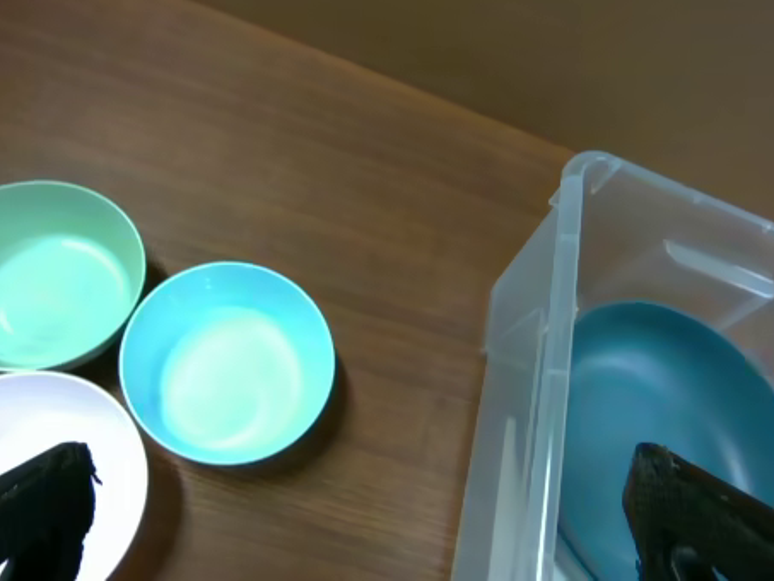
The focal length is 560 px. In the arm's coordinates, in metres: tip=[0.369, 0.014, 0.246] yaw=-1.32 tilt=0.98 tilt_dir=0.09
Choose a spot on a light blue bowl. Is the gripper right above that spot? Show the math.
Light blue bowl: at (229, 363)
Spot straight below the gripper: (251, 544)
Error right in the picture ≈ -0.026 m
Error up in the picture ≈ 0.106 m
Picture right, in the arm's axes = (cos(yaw), sin(yaw)) = (cos(-1.32), sin(-1.32)) = (0.248, -0.969)
Picture up, in the arm's axes = (-sin(yaw), cos(yaw)) = (0.969, 0.248)
Move = error right · picture right + error up · picture up = -0.026 · (0.248, -0.969) + 0.106 · (0.969, 0.248) = (0.096, 0.051) m
Goal = tip + move = (0.369, 0.014) + (0.096, 0.051) = (0.465, 0.065) m
Distance to move = √(0.096² + 0.051²) = 0.109 m
Lined up (within 0.02 m)? 0.109 ≥ 0.02, so no
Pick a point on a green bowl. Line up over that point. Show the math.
Green bowl: at (26, 274)
Spot straight below the gripper: (251, 544)
Error right in the picture ≈ -0.160 m
Error up in the picture ≈ 0.153 m
Picture right, in the arm's axes = (cos(yaw), sin(yaw)) = (cos(-1.32), sin(-1.32)) = (0.248, -0.969)
Picture up, in the arm's axes = (-sin(yaw), cos(yaw)) = (0.969, 0.248)
Move = error right · picture right + error up · picture up = -0.160 · (0.248, -0.969) + 0.153 · (0.969, 0.248) = (0.109, 0.193) m
Goal = tip + move = (0.369, 0.014) + (0.109, 0.193) = (0.478, 0.207) m
Distance to move = √(0.109² + 0.193²) = 0.222 m
Lined up to begin with (within 0.02 m)? 0.222 ≥ 0.02, so no
